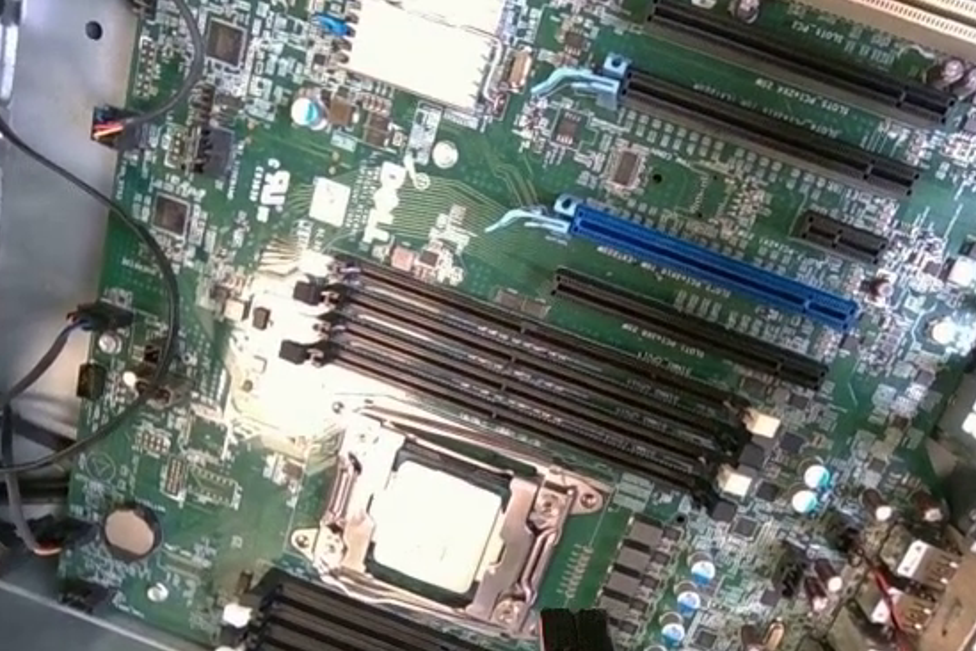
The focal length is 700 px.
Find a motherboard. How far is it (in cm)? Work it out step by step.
Location: (589, 289)
Edges: (102, 294), (969, 352)
Size in the image = √((969 - 102)² + (352 - 294)²) = 869 px
Physical size ≈ 29.0 cm
Distance from the camera = focal length · physical size / size in the image = 700 · 29.0 / 869 = 23.4 cm
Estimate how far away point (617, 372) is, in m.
0.229
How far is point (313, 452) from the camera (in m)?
0.252
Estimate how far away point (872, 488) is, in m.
0.230
